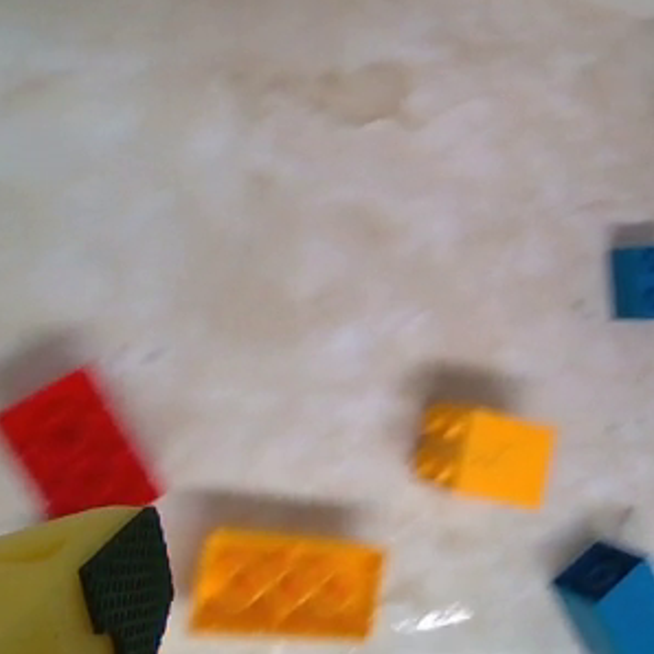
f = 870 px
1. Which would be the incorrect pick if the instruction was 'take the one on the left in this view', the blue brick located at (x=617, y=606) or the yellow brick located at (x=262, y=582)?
the blue brick
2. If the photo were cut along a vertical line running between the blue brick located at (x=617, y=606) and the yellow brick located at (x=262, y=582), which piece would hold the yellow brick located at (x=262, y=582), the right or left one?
left
